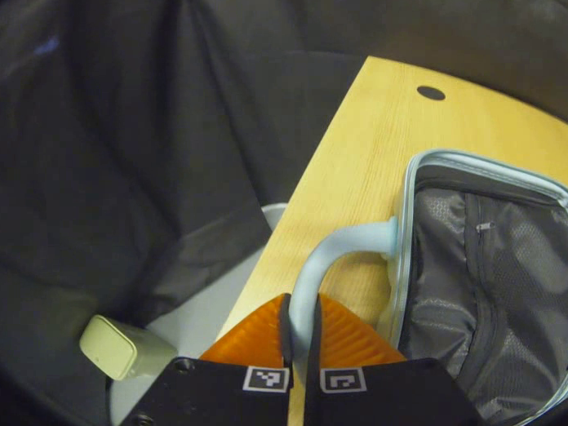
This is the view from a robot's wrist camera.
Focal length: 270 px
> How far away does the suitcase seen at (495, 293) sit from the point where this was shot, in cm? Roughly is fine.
16 cm
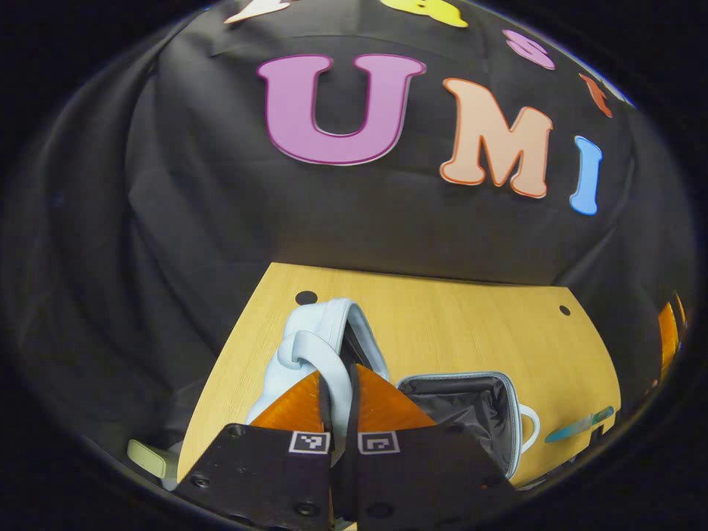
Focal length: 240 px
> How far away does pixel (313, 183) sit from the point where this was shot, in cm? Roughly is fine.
48 cm
